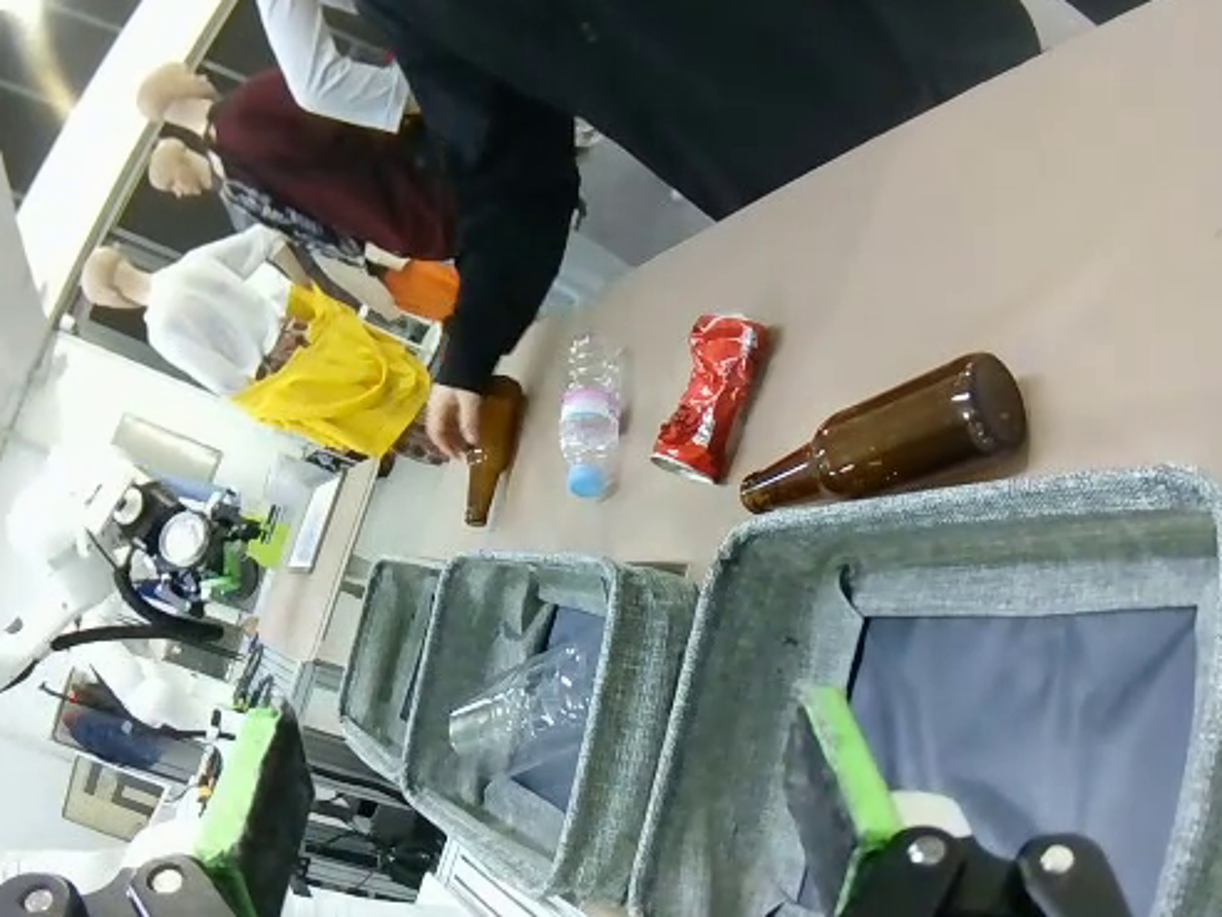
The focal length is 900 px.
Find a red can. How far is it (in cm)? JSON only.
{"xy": [714, 393], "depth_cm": 64.1}
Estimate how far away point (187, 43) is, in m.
4.917
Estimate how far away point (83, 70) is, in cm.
449.6
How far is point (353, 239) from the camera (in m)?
2.316
